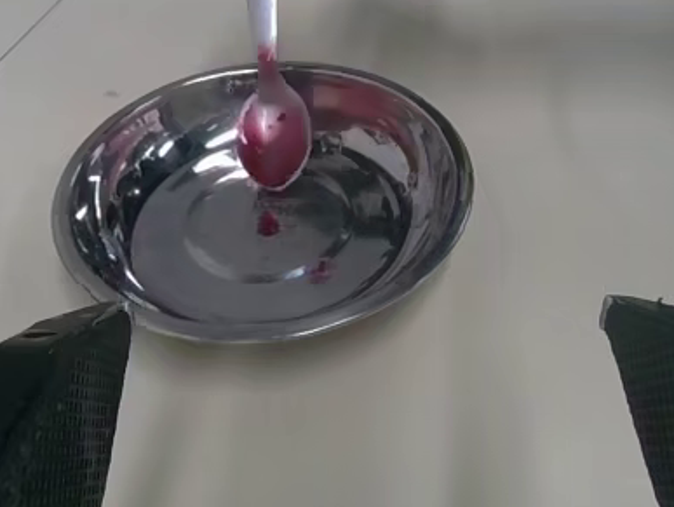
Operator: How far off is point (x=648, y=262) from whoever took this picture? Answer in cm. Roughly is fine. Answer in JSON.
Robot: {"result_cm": 23}
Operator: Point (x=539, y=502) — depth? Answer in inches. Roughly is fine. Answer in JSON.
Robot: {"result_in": 7}
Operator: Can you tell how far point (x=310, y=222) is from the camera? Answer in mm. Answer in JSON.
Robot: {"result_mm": 250}
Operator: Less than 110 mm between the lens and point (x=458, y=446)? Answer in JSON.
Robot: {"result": false}
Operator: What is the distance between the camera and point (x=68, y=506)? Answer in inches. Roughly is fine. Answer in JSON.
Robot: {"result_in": 3}
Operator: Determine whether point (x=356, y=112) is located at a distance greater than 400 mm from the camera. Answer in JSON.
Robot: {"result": false}
